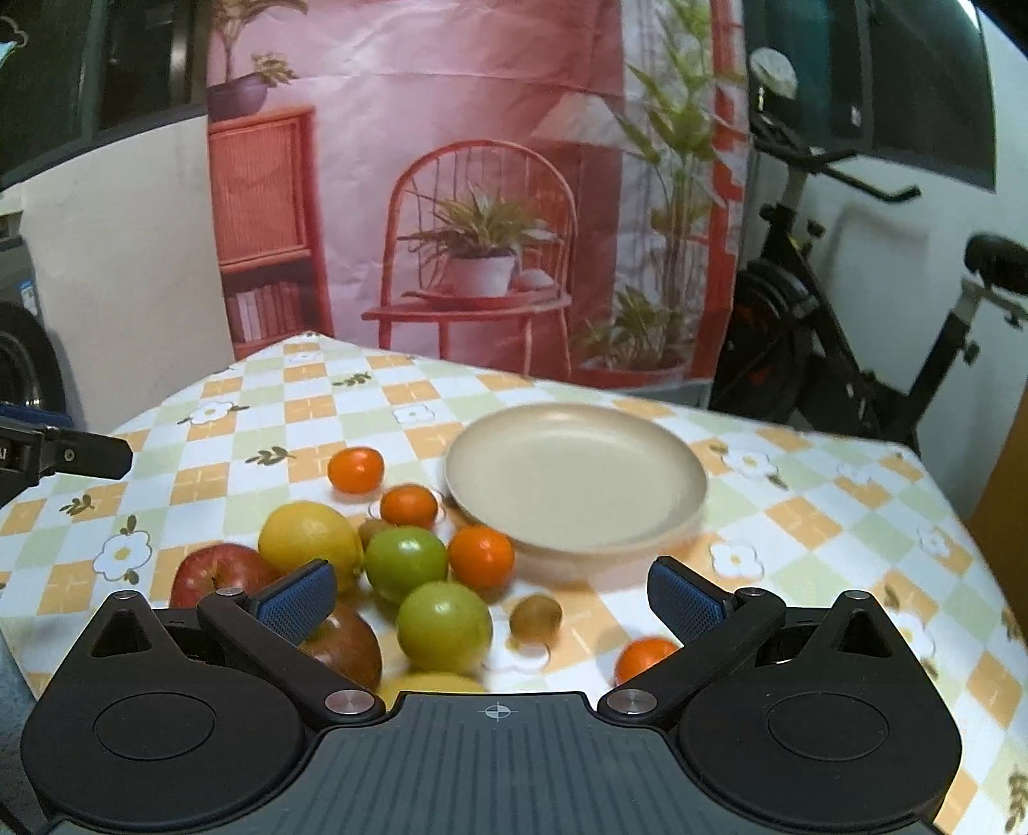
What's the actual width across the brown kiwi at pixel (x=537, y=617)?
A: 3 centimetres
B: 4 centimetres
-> A
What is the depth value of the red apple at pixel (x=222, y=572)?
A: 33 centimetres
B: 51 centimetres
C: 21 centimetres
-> C
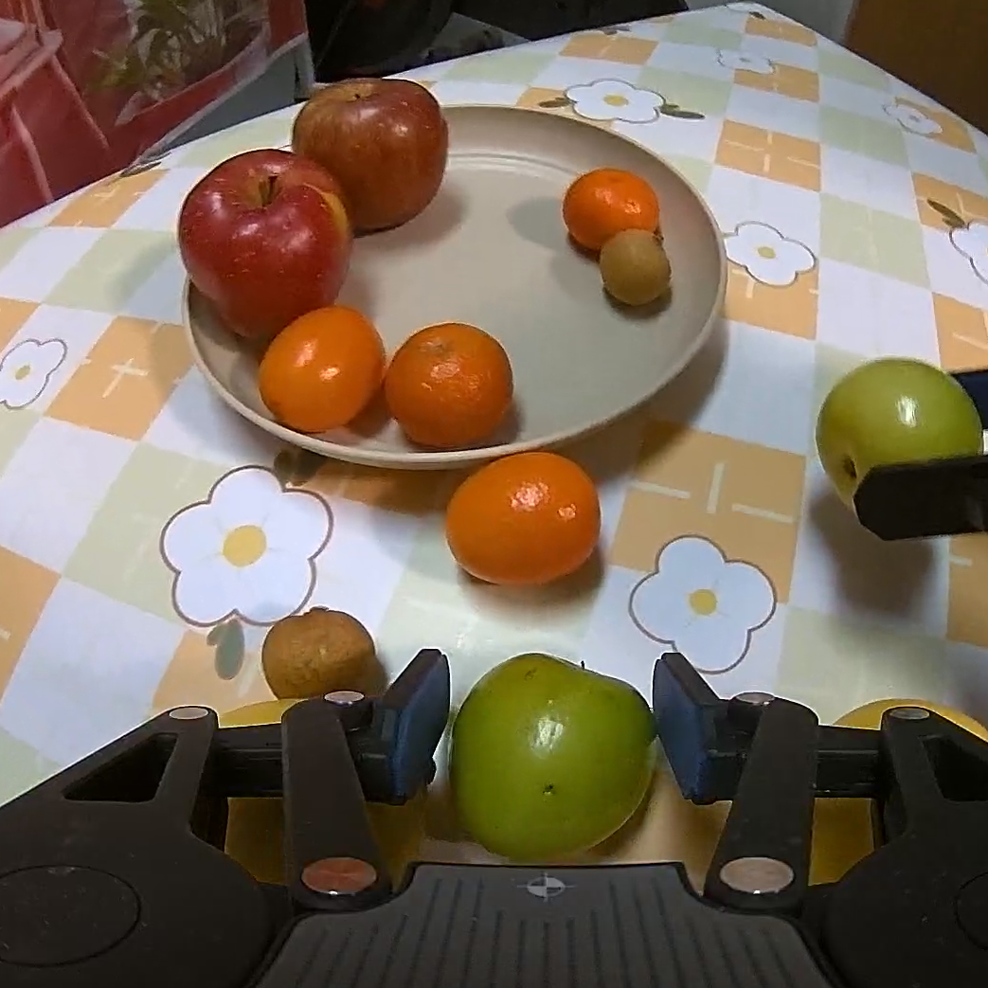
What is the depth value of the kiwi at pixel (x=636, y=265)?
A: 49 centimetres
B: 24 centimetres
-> B
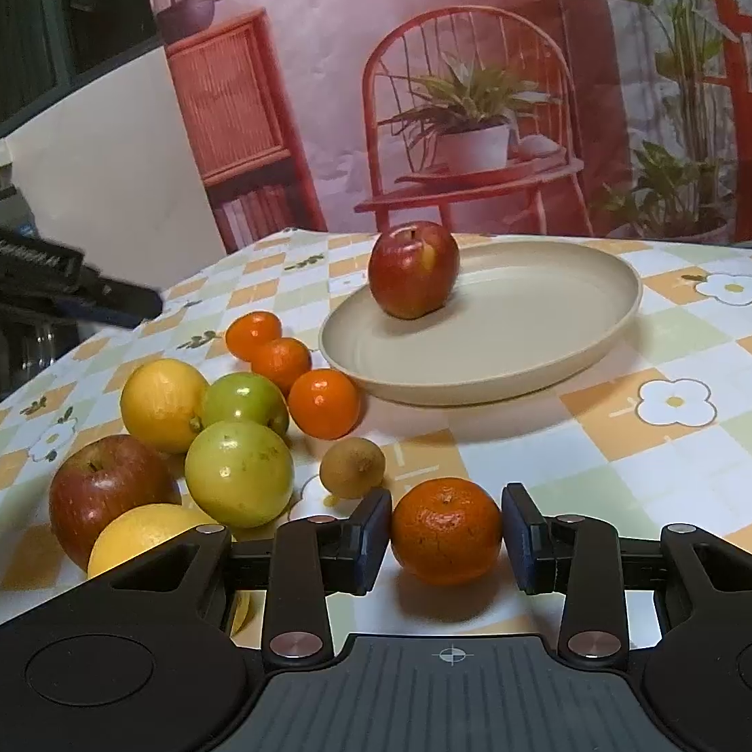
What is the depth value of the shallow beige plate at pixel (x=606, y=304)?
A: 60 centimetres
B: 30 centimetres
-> B
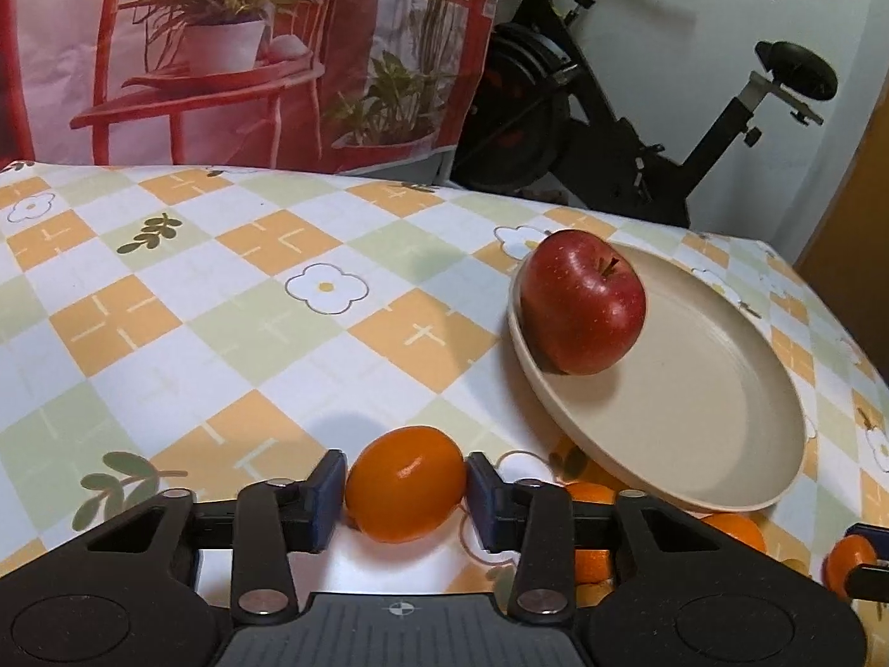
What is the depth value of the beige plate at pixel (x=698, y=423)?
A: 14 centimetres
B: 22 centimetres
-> B
